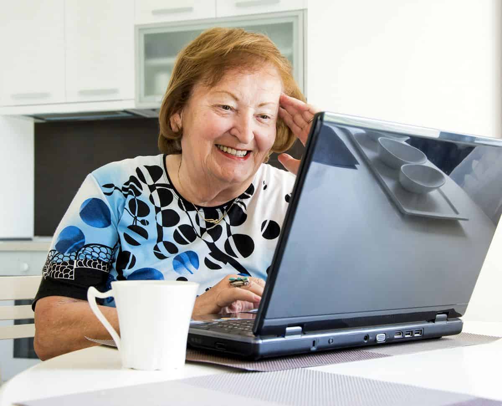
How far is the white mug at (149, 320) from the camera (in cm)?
68.1
